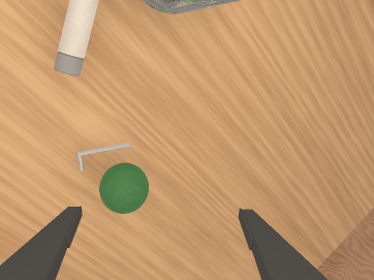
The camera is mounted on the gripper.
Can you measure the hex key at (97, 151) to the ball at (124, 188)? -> 4.2 cm.
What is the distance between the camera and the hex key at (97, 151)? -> 23.3 cm.
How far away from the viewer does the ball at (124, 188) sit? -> 21.6 cm.
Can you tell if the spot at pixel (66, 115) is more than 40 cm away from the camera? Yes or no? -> No.
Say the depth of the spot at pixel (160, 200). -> 27.7 cm.
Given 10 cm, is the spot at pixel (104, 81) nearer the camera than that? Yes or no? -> No.
